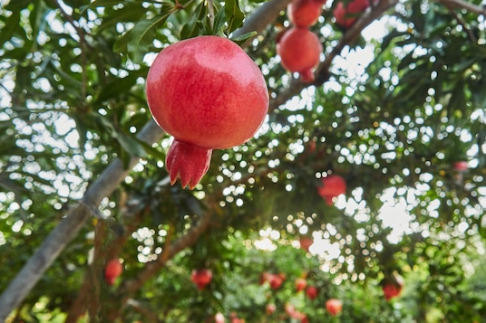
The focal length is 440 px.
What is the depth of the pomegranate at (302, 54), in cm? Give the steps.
Edge pixels: (302, 28), (303, 80)
Actual size ≈ 15.7 cm
Apparent size = √((303 − 302)² + (80 − 28)²) = 52 px
Depth = focal length × actual size ÷ apparent size = 440 × 15.7 ÷ 52 = 132.8 cm
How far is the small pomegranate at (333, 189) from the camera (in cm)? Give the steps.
Edge pixels: (320, 196), (343, 178)
Actual size ≈ 12.0 cm
Apparent size = √((343 − 320)² + (196 − 178)²) = 29 px
Depth = focal length × actual size ÷ apparent size = 440 × 12.0 ÷ 29 = 182.1 cm
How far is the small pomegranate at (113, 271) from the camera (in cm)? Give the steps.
Edge pixels: (120, 260), (105, 280)
Actual size ≈ 13.8 cm
Apparent size = √((120 − 105)² + (280 − 260)²) = 25 px
Depth = focal length × actual size ÷ apparent size = 440 × 13.8 ÷ 25 = 242.9 cm
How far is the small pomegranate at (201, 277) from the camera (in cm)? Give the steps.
Edge pixels: (191, 277), (212, 277)
Actual size ≈ 13.0 cm
Apparent size = 212 − 191 = 21 px
Depth = focal length × actual size ÷ apparent size = 440 × 13.0 ÷ 21 = 272.4 cm
